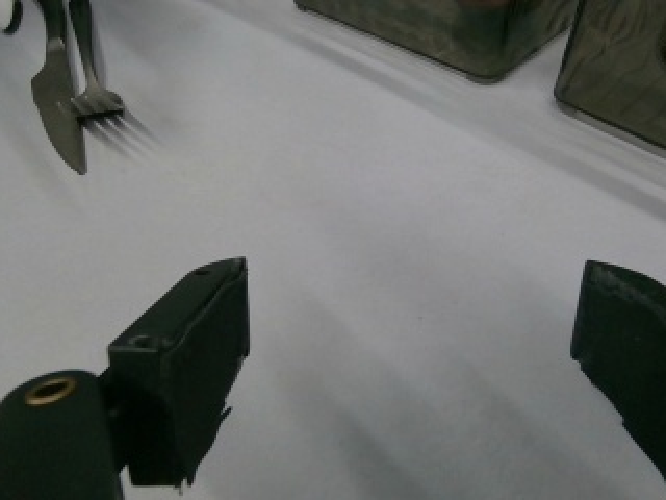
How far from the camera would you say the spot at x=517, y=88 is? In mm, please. 197 mm.
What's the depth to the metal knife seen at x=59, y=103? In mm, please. 237 mm.
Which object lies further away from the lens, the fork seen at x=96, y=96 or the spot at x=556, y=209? The fork seen at x=96, y=96.
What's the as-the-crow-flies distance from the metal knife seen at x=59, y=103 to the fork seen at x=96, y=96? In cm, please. 1.8 cm.
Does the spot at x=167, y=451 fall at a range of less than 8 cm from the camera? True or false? True.
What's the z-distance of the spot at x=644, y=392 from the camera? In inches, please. 2.8 in.
